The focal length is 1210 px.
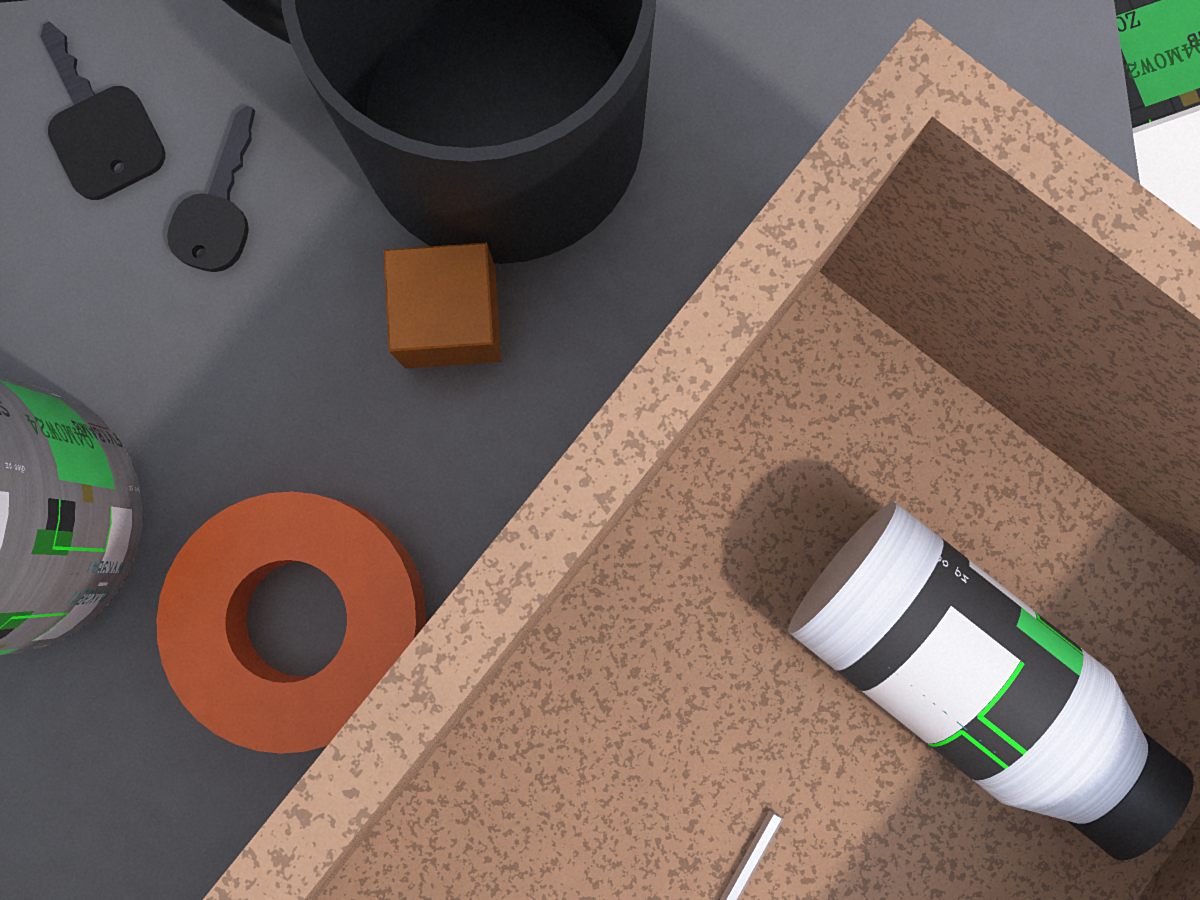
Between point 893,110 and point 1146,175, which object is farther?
point 1146,175

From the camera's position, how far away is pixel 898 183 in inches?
10.24

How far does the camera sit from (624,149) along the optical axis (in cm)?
30.8

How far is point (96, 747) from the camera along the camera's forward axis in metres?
0.332

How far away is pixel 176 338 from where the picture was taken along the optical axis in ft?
1.127

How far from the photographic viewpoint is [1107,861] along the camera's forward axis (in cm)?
32.6

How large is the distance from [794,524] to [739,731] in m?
0.059

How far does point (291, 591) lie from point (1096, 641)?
0.732 feet

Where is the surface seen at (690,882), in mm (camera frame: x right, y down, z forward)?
(24, 117, 325)

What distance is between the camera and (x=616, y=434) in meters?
0.220

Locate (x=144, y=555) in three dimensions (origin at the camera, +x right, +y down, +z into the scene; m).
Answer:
(-0.127, 0.030, 0.337)

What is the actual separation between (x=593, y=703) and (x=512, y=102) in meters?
0.172

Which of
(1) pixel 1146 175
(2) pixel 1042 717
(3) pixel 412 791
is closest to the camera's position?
(2) pixel 1042 717

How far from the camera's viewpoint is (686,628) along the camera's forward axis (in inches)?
13.08

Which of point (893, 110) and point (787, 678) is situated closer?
point (893, 110)

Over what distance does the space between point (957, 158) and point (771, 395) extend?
11.5 centimetres

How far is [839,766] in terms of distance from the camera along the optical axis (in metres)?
0.329
